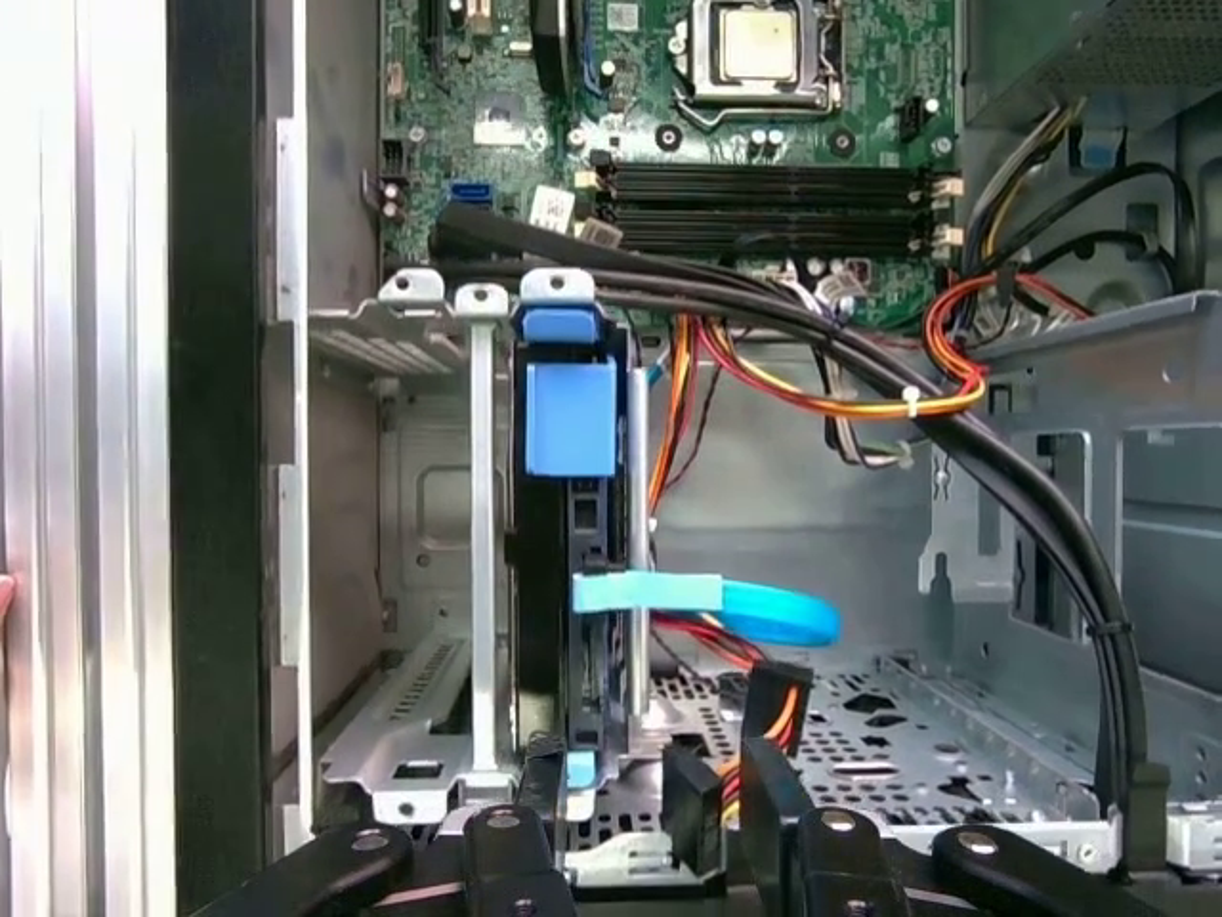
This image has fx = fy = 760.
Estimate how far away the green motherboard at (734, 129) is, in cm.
32.6
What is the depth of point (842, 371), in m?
0.275
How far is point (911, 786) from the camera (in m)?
0.220
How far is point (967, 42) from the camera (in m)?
0.327
